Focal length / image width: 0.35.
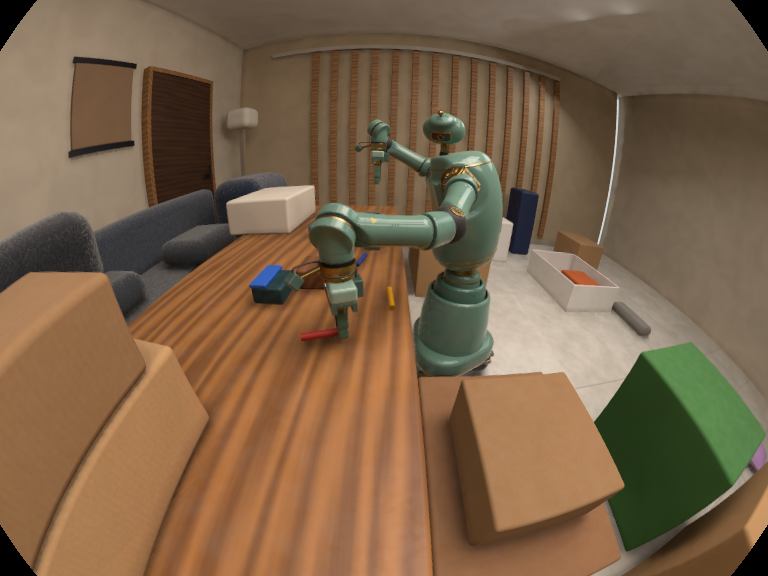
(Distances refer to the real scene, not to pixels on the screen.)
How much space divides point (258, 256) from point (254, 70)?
379.9 cm

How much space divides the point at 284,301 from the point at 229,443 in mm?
410

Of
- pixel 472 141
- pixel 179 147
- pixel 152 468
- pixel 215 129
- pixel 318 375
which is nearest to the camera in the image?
pixel 152 468

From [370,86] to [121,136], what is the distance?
3.011 m

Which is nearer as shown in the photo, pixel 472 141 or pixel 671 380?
pixel 671 380

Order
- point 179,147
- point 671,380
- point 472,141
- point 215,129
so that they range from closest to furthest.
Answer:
point 671,380, point 179,147, point 215,129, point 472,141

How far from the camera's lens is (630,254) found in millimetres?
3158

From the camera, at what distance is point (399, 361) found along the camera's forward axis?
0.508 m

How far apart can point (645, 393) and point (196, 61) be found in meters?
4.508

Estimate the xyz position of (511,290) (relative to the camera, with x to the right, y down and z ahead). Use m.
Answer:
(1.246, 0.024, 2.460)

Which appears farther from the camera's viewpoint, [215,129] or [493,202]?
[215,129]

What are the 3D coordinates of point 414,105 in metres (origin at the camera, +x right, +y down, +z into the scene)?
(0.403, -2.410, 3.018)

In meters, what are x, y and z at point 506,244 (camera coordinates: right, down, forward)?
(1.476, -0.524, 3.022)

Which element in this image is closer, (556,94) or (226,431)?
(226,431)

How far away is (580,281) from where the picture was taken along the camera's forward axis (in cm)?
221.2

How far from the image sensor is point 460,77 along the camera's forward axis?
2.841m

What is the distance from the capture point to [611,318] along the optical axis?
2.001 meters

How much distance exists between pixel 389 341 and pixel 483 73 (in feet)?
13.288

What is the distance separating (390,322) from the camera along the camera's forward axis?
0.624 m

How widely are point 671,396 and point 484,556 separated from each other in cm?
83.4

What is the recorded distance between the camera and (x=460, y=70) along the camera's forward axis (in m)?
2.788

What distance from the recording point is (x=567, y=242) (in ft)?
10.367

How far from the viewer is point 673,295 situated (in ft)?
7.344
